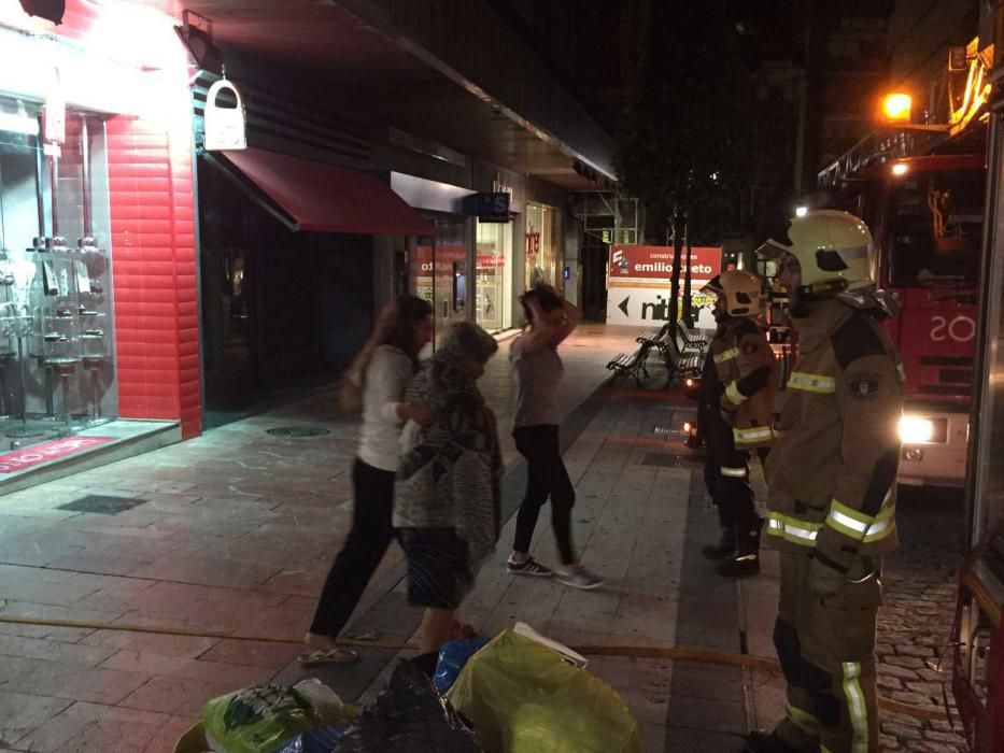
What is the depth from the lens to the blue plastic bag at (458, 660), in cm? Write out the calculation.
Edge pixels: (484, 636), (439, 692)
True span parallel to the image plane: about 26.0 cm
Span in the image = sqrt((484 - 439)^2 + (692 - 636)^2) = 72 px
Focal length: about 880 px
Distance = focal length * true span / span in the image = 880 * 26.0 / 72 = 317.8 cm
